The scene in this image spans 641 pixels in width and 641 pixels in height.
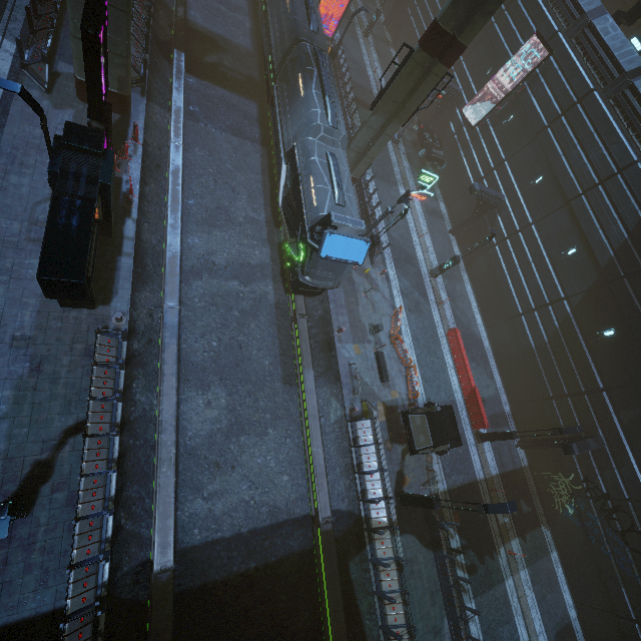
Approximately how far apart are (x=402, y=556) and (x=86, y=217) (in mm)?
18265

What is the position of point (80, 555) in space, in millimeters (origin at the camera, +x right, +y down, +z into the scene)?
(-7192, 7042, 9609)

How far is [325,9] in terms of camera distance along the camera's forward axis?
3069cm

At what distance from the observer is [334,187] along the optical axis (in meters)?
15.7

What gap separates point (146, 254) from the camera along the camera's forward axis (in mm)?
15234

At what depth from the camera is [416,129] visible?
30391 mm

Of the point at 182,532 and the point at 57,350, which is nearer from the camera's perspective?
the point at 57,350

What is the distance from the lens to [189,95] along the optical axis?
20.7m

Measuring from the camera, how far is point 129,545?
11.3 meters

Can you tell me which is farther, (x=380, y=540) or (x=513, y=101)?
(x=513, y=101)

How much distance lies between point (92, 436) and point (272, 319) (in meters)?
9.49

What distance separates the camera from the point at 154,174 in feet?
56.0

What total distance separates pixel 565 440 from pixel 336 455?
48.7 feet

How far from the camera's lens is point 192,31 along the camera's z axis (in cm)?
2309

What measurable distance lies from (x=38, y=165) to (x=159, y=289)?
689 centimetres

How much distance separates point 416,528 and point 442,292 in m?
16.0

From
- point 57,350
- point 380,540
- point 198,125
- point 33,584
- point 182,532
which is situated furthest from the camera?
point 198,125

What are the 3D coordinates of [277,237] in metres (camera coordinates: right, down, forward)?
(-2.67, -5.18, 20.09)

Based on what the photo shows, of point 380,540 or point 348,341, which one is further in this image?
point 348,341

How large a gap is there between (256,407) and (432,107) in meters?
33.9

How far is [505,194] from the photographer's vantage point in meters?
25.1

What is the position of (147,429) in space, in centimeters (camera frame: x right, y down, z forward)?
(-697, 439, 1294)

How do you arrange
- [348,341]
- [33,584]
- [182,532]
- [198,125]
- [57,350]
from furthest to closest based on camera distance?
1. [198,125]
2. [348,341]
3. [182,532]
4. [57,350]
5. [33,584]
